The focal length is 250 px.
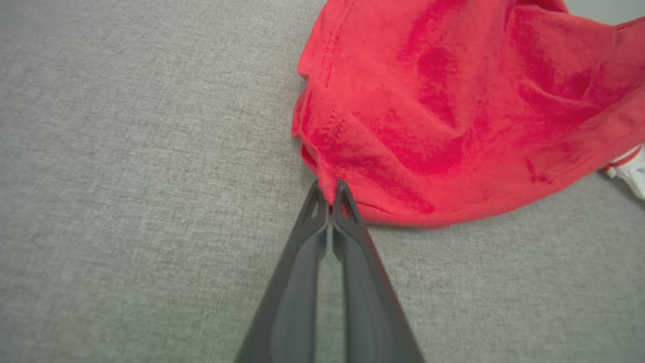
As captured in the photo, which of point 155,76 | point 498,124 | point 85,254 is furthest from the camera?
point 498,124

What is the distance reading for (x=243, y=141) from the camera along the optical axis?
0.118 meters

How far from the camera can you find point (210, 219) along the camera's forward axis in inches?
3.94

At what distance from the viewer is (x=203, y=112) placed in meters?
0.122

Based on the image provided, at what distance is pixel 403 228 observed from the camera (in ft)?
0.376

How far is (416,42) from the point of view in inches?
5.96

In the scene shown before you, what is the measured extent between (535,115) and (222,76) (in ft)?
0.641

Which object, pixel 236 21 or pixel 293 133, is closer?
pixel 293 133

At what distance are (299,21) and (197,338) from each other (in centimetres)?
19.1

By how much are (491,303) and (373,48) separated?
145mm

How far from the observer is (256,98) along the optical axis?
132 mm

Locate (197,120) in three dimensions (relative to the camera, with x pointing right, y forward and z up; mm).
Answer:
(-60, 119, 26)

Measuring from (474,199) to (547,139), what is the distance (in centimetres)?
7.4

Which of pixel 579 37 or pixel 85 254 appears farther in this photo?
pixel 579 37

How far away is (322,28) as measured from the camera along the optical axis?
14.1cm

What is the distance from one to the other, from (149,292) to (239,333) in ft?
0.117

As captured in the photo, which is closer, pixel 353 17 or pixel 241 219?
pixel 241 219

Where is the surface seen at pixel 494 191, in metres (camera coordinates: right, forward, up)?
(0.090, 0.125, -0.010)

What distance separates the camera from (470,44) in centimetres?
13.9

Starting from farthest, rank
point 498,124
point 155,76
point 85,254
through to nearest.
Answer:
point 498,124 → point 155,76 → point 85,254

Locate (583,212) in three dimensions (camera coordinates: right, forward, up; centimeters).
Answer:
(15.4, 13.7, -2.3)

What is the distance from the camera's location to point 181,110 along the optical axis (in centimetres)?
12.0
